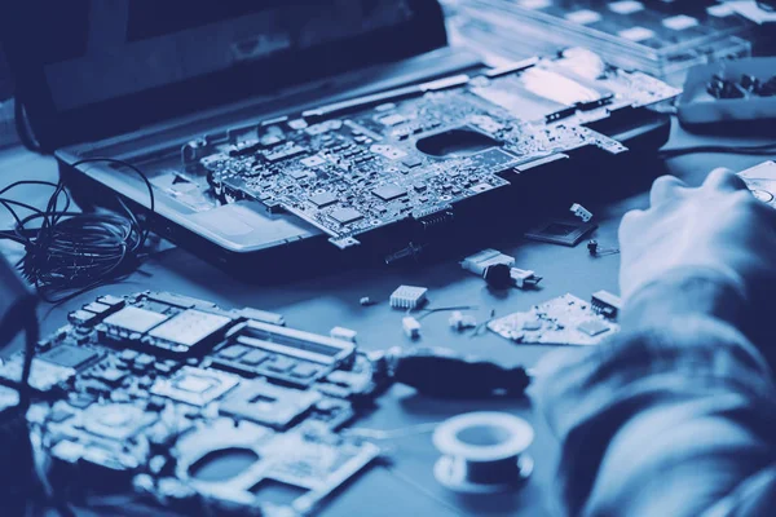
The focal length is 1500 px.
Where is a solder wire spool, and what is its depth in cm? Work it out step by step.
Pixel: (483, 453)
Edge pixels: (439, 459), (532, 441)
Apparent size = √((532 - 439)² + (459 - 441)²) = 95 px
Physical size ≈ 4.3 cm
Distance from the camera = focal length · physical size / apparent size = 1500 · 4.3 / 95 = 67.9 cm
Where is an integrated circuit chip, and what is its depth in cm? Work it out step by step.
Pixel: (269, 403)
Edge pixels: (220, 405), (320, 398)
Apparent size = √((320 - 220)² + (405 - 398)²) = 100 px
Physical size ≈ 4.9 cm
Distance from the camera = focal length · physical size / apparent size = 1500 · 4.9 / 100 = 73.5 cm
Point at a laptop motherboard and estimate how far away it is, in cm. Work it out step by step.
Pixel: (419, 144)
Edge pixels: (214, 190), (675, 89)
Apparent size = √((675 - 214)² + (190 - 89)²) = 472 px
Physical size ≈ 30.1 cm
Distance from the camera = focal length · physical size / apparent size = 1500 · 30.1 / 472 = 95.7 cm
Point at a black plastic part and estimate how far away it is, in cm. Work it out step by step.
Pixel: (457, 375)
Edge pixels: (395, 367), (528, 384)
Apparent size = √((528 - 395)² + (384 - 367)²) = 134 px
Physical size ≈ 6.6 cm
Distance from the camera = focal length · physical size / apparent size = 1500 · 6.6 / 134 = 73.9 cm
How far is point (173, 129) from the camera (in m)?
1.04
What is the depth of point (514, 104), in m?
1.00
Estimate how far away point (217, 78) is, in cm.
109.1
